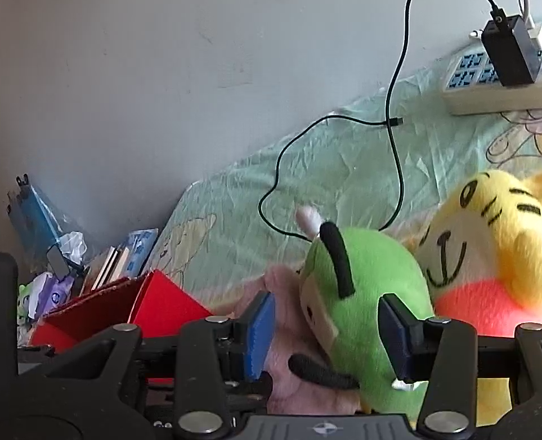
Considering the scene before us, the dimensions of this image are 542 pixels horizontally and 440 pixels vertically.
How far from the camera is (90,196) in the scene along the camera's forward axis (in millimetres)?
989

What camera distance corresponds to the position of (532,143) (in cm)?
33.5

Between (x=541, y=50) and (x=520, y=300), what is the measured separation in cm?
32.0

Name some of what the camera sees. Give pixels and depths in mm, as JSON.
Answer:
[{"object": "yellow tiger plush", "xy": [500, 238], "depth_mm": 202}, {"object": "green plush toy", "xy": [365, 300], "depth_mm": 200}]

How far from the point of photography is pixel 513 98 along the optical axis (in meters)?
0.366

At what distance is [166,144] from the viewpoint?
0.805m

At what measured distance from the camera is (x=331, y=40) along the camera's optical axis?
1.888 ft

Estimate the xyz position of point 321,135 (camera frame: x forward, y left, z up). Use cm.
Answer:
(63.3, -7.7, 13.0)

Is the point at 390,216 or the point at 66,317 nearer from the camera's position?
the point at 390,216

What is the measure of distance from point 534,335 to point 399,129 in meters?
0.459

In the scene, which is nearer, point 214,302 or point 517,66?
point 517,66

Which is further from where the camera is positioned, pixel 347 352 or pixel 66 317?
pixel 66 317

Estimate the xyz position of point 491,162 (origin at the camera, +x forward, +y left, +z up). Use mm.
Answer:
(357, -208, 53)

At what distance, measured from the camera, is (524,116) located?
364 mm

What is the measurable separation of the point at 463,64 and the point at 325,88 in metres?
0.244

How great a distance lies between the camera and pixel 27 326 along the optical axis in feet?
3.344

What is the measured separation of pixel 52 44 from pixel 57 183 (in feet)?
1.312

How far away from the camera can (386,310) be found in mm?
122
